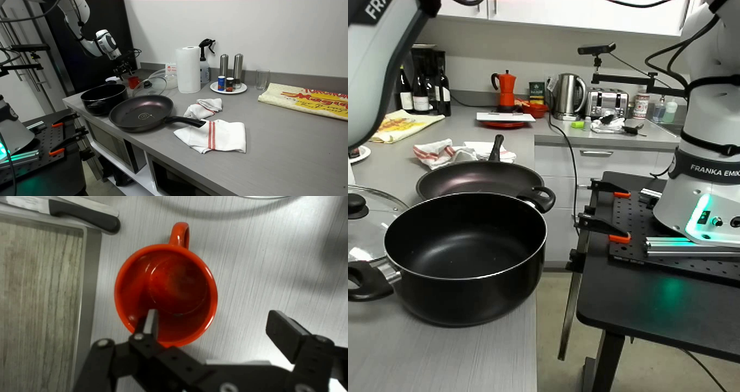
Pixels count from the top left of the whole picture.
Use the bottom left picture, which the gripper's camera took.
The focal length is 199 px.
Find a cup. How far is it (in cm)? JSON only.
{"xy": [168, 285], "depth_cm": 23.3}
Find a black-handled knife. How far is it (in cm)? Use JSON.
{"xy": [84, 216], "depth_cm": 25.1}
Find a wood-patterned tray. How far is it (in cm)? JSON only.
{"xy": [91, 277], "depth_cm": 26.1}
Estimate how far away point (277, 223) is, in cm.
21.7
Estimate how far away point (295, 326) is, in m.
0.13
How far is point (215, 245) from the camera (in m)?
0.23
